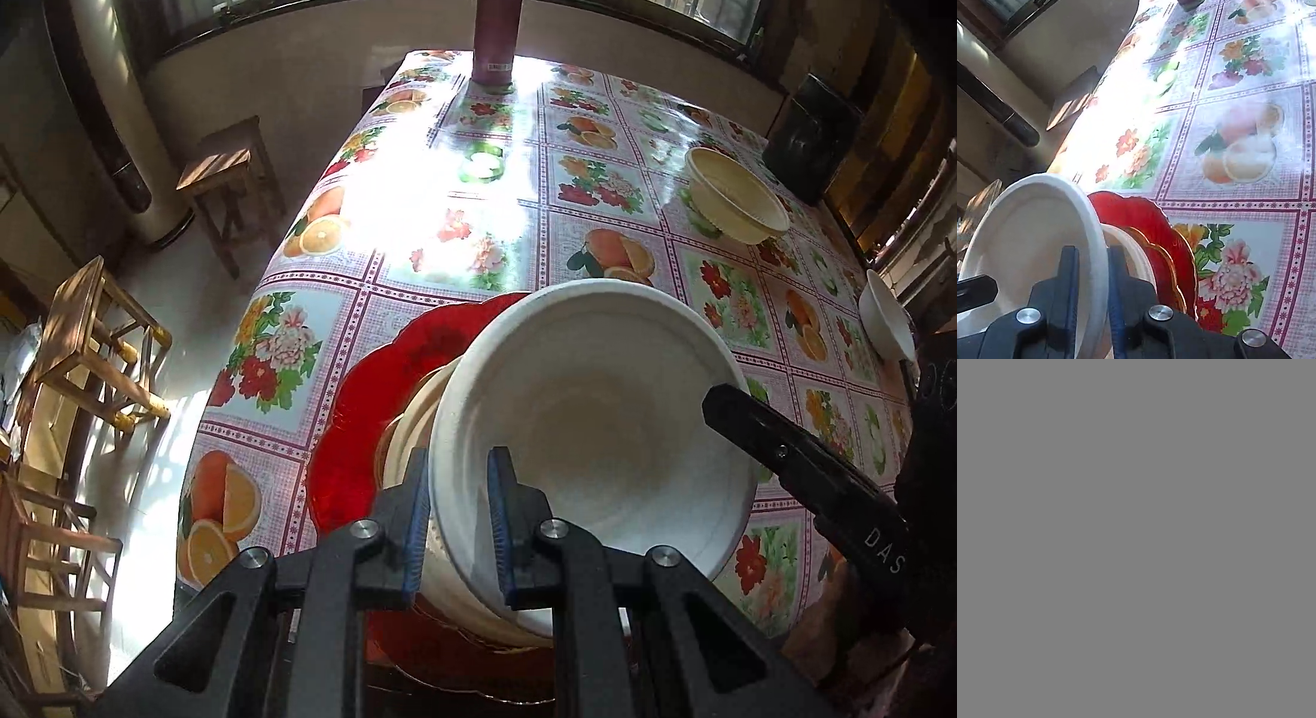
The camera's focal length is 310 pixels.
Q1. i need the depth for the red plates located at (1158, 231)
[cm]
A1. 18.5

Q2. Determine whether the spot at (988, 114) is located at a distance greater than 330cm from the camera. Write 1 for yes and 0 for no.
A2. 0

Q3. Can you see whether the spot at (1244, 67) or the spot at (1196, 49) is farther from the camera?
A3. spot at (1196, 49)

Q4. Is it the spot at (1219, 256) or the spot at (1193, 274) that's farther from the camera?
A4. spot at (1219, 256)

Q5. Depth reading at the spot at (1168, 128), in cm?
A5. 31.4

Q6. How far away does the spot at (1145, 177) sit from the point where this was shot, in cm?
A6. 29.0

